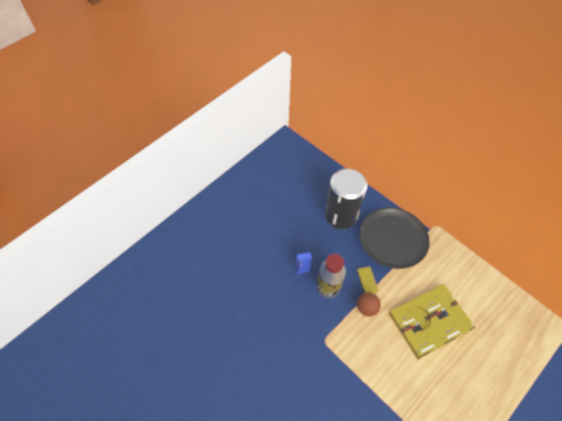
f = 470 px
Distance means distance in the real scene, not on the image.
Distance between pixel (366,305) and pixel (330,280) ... 3.2 in
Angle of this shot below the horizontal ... 58°
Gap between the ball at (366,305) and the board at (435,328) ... 0.7 in
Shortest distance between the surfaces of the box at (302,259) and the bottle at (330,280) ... 1.0 in
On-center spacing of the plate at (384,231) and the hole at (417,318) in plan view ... 6.6 in
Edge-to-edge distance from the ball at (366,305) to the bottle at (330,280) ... 1.4 in
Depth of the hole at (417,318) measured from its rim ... 0.3 in
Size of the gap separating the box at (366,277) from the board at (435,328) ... 1.7 in
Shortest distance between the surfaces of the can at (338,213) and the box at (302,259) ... 4.0 in
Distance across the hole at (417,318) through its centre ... 1.8 in
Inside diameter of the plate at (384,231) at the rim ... 5.3 in
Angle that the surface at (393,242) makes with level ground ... 0°
